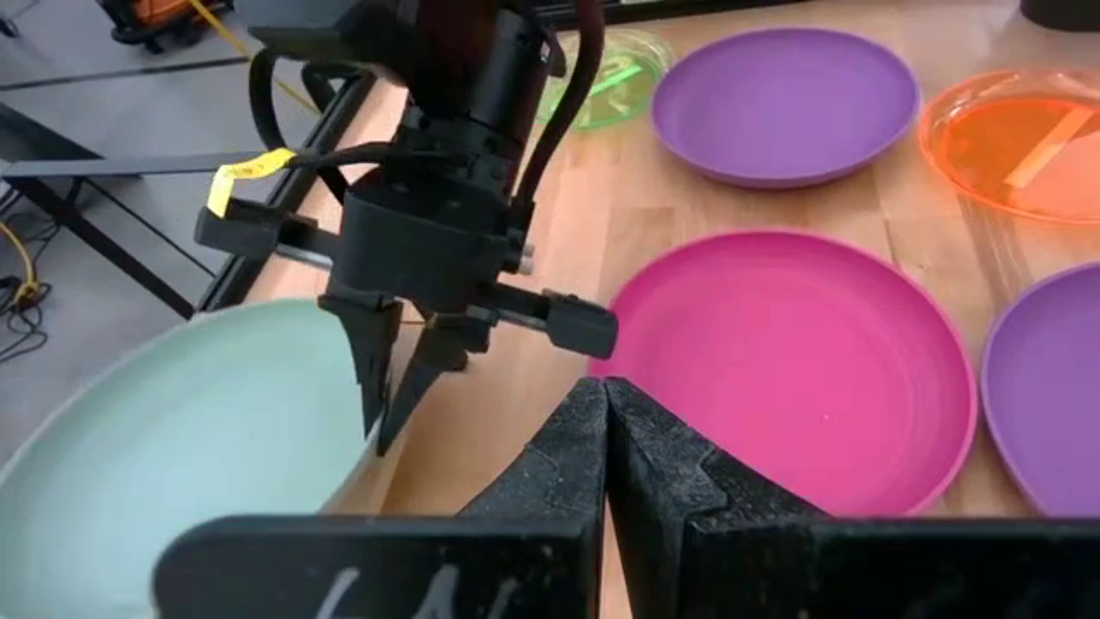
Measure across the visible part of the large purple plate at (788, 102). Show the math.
Actual size ~ 19.6 cm
Edge pixels: (653, 107), (918, 107)
Apparent size = 918 - 653 = 265 px
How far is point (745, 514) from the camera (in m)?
0.058
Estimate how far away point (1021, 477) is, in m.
0.242
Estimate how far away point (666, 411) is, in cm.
8.9
